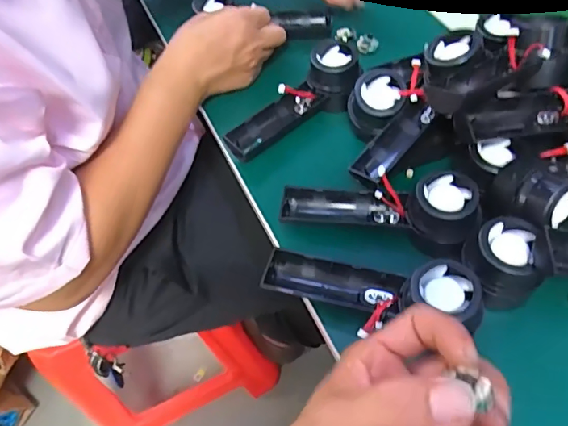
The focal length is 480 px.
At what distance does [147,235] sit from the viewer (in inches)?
22.11

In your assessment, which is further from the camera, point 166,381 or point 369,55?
point 166,381

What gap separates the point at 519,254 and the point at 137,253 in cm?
40.4

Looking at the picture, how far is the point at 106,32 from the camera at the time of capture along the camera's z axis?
501 mm

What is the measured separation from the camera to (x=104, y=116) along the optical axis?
1.398ft

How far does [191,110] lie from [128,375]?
2.400 ft

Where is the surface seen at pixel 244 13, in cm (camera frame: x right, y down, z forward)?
(-4.0, -20.0, 48.5)

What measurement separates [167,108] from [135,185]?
3.21 inches

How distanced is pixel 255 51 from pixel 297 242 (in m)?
0.214

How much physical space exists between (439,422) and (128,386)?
3.194ft

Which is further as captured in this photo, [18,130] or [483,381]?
[18,130]

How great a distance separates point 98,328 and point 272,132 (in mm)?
329

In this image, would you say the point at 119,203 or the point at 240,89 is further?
the point at 240,89

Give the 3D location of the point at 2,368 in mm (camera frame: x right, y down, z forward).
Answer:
(-508, 281, 893)

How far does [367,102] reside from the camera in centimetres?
44.8

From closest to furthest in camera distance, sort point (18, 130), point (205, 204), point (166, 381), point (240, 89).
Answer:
point (18, 130) < point (240, 89) < point (205, 204) < point (166, 381)

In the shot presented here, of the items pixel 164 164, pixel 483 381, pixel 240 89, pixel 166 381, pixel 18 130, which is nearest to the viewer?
pixel 483 381

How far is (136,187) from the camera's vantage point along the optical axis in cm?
45.4

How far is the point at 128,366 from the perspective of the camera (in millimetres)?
1021

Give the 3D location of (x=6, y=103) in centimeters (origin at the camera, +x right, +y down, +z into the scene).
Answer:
(-18.7, -7.4, 33.2)

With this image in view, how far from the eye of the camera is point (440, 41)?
1.388 feet

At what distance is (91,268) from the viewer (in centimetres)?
43.1

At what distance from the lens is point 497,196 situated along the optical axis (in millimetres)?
371
